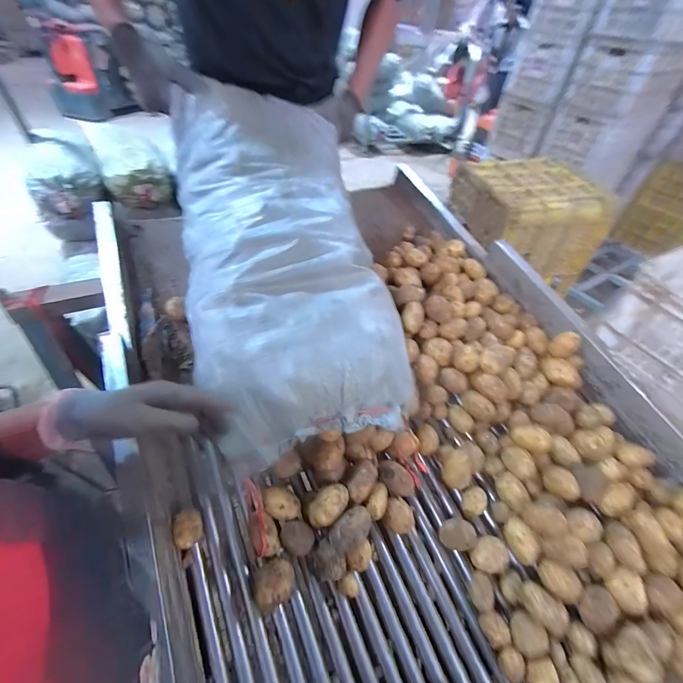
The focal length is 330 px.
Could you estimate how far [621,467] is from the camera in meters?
0.526

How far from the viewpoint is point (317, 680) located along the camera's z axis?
411 millimetres

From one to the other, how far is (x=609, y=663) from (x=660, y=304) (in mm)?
507

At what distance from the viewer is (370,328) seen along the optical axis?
500 mm

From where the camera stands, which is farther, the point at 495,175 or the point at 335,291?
the point at 495,175

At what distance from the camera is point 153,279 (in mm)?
670

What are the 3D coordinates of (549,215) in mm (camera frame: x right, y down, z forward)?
(522, -317, 837)

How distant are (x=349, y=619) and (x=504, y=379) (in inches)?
17.41

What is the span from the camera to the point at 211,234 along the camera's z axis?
1.739ft

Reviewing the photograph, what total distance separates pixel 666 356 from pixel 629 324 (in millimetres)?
71

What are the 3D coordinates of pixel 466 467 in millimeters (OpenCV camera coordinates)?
(200, 200, 531)

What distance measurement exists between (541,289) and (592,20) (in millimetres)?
1753

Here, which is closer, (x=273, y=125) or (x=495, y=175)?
(x=273, y=125)

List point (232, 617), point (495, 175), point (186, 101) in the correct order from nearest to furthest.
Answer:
point (232, 617) → point (186, 101) → point (495, 175)

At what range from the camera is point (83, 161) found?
159.8 centimetres

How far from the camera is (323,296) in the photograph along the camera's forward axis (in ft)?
1.637

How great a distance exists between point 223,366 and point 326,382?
0.461 feet

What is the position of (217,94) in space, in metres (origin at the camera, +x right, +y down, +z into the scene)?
(-0.216, -0.431, 0.579)

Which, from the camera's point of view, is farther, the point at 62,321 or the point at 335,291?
the point at 62,321

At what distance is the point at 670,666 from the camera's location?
41.4cm

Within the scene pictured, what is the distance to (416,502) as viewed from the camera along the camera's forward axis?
0.539 metres

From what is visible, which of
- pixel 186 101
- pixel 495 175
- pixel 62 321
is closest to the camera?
pixel 186 101

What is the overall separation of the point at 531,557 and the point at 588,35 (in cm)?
216.1
